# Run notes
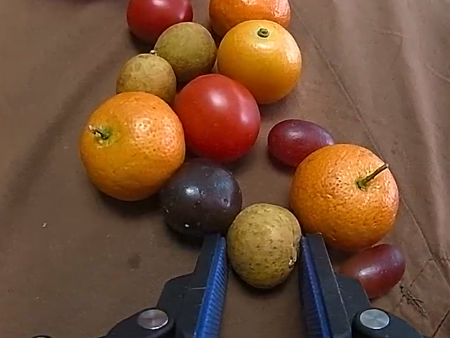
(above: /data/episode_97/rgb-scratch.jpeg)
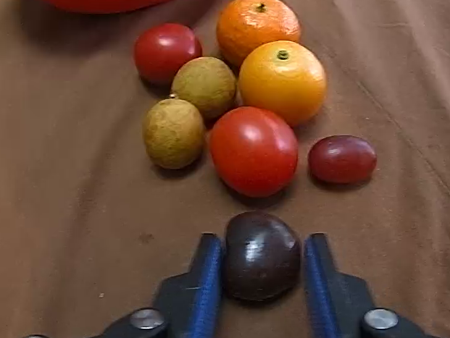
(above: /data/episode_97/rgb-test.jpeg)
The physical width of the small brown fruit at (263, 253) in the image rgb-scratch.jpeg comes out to 23 mm.
